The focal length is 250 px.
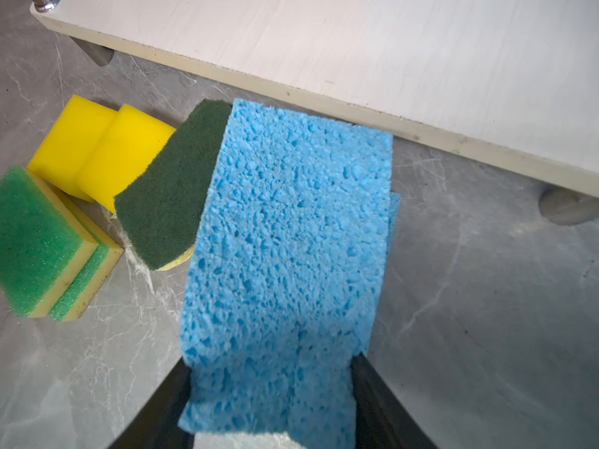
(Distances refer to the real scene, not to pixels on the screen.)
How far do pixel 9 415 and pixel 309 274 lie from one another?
302 millimetres

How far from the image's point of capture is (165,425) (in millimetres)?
62

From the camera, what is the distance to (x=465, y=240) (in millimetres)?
188

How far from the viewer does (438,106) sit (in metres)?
0.14

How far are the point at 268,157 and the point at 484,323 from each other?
0.17 m

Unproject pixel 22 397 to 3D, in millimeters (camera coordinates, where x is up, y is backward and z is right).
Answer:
(-140, -199, -238)

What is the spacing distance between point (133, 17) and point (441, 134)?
0.827 feet

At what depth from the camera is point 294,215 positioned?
10.2 centimetres

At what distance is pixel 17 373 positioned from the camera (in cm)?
20.4

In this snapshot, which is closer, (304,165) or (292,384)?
(292,384)

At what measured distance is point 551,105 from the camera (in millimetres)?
135

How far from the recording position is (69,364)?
201 millimetres

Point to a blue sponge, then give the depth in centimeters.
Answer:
[292,232], 10.0 centimeters

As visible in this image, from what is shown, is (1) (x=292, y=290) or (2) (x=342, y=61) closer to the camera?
(1) (x=292, y=290)

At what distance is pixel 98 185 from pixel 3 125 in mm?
228

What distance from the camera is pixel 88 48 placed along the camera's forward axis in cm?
26.1

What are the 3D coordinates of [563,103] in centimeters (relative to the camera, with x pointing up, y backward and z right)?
(5.6, -13.5, 12.9)

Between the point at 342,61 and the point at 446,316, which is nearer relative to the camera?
the point at 342,61
